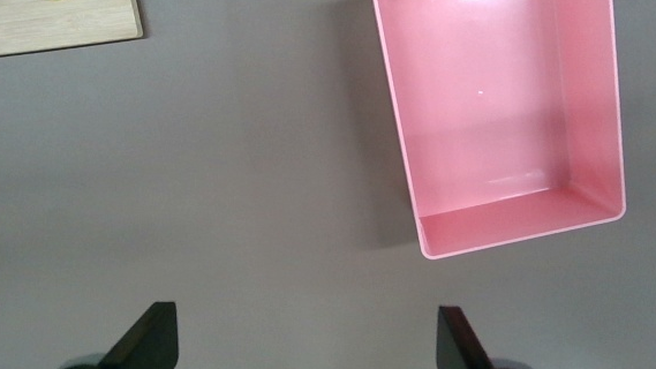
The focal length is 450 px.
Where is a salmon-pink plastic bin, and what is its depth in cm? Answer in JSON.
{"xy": [497, 35], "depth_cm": 55.7}
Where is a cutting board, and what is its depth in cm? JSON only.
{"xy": [19, 22], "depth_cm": 52.4}
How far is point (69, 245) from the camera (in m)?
0.61
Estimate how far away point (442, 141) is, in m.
0.59
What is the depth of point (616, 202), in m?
0.52
